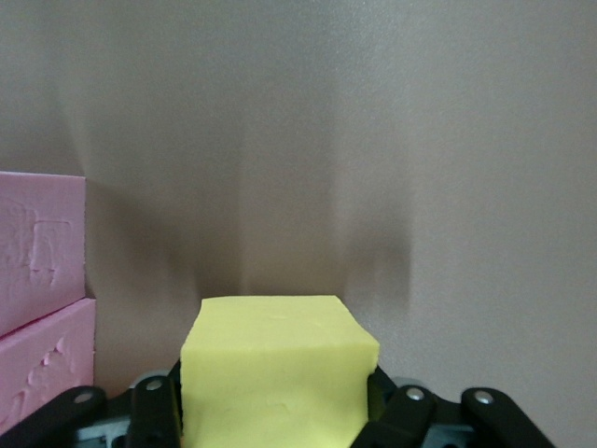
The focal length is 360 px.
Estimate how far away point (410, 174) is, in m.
0.167
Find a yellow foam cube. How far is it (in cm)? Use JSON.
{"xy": [276, 369], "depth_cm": 11.3}
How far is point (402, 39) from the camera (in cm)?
16.1
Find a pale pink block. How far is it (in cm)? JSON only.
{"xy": [42, 205], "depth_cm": 14.5}
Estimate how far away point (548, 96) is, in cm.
16.2
